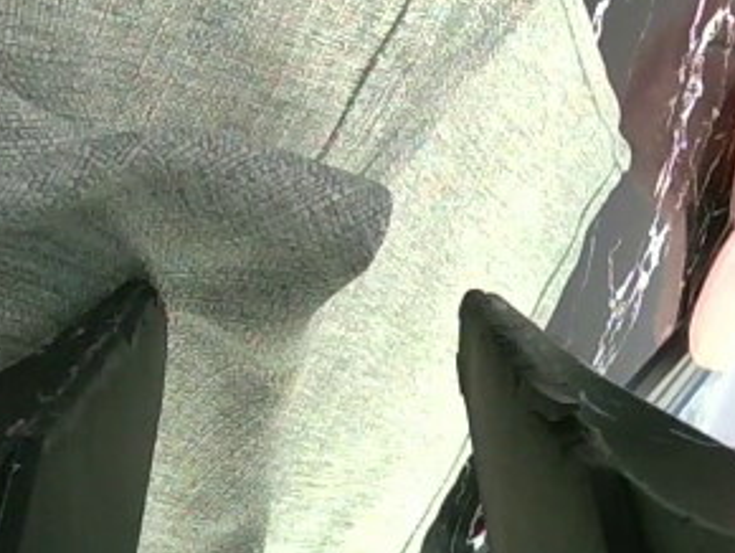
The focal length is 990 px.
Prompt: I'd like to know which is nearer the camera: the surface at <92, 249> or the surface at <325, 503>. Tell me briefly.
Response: It looks like the surface at <92, 249> is nearer.

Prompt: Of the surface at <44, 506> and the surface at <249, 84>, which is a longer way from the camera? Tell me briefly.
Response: The surface at <249, 84> is further.

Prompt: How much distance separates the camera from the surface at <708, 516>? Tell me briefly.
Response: About 0.070 meters.

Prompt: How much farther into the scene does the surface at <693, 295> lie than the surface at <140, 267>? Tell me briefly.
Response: Depth difference is 0.459 meters.

